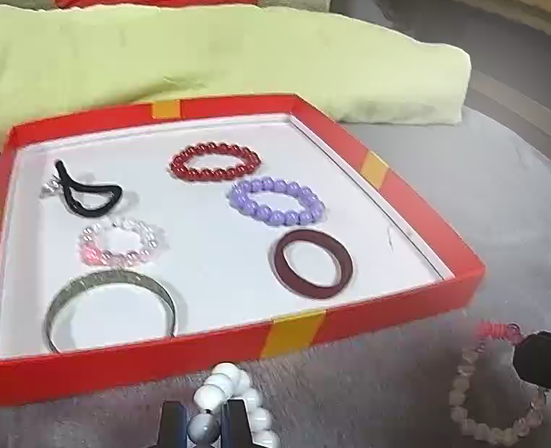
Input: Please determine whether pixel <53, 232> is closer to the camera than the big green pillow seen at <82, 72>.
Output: Yep
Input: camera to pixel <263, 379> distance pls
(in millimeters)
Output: 185 millimeters
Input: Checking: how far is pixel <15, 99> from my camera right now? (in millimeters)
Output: 322 millimeters
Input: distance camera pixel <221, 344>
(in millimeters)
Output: 174 millimeters
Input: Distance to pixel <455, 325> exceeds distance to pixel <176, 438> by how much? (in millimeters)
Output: 142 millimeters
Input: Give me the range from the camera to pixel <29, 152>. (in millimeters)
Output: 332 millimeters
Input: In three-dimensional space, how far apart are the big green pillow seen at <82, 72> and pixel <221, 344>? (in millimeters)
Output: 304 millimeters
